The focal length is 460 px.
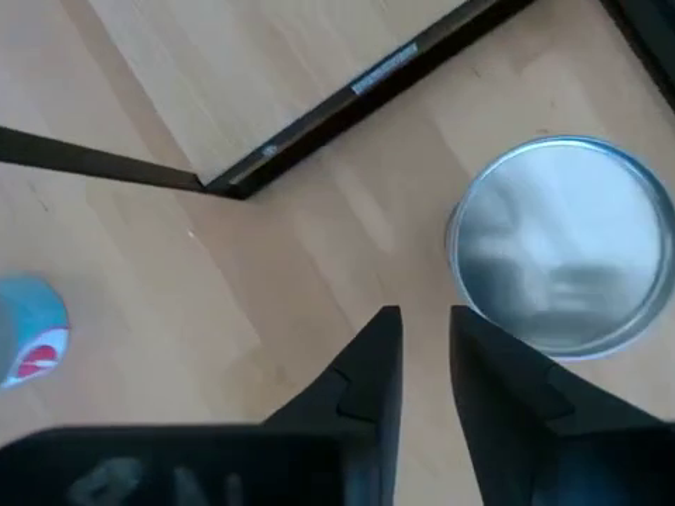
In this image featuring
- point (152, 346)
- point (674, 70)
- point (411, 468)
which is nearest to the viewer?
point (674, 70)

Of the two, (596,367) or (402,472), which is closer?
(596,367)

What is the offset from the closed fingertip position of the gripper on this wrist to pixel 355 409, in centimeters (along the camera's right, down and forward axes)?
(-1.8, 0.3, -4.9)

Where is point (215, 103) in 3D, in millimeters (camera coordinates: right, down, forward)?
(-54, -68, 209)

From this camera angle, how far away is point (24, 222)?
0.947ft

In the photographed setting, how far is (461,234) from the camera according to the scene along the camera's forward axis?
141 mm

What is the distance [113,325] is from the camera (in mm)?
278

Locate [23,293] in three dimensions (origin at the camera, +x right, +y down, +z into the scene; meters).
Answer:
(-0.175, 0.022, 0.268)

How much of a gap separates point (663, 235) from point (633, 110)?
109 millimetres

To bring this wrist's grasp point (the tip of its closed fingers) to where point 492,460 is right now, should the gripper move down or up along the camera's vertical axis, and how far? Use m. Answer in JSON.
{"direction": "down", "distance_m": 0.017}

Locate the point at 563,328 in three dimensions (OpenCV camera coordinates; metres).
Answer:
(0.071, 0.024, 0.137)

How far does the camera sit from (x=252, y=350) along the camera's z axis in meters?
0.26

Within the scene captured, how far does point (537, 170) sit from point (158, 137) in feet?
0.70

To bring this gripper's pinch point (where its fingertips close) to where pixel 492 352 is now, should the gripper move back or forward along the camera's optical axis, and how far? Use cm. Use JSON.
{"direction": "back", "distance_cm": 3.2}

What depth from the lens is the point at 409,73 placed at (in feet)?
0.72

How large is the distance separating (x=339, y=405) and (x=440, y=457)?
0.20m

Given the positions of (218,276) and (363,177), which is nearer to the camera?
(363,177)

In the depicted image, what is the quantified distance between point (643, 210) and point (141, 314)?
0.26 metres

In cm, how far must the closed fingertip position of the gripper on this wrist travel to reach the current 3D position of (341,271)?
13.9

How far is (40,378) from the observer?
0.953 ft

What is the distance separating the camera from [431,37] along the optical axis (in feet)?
0.64

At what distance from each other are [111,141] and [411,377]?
21.7 cm

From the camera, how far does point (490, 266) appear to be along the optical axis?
140mm

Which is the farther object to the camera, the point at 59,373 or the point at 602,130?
the point at 59,373

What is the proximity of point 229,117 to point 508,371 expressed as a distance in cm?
17.7

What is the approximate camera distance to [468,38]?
0.703ft

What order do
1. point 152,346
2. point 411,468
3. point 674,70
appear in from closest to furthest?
point 674,70
point 411,468
point 152,346
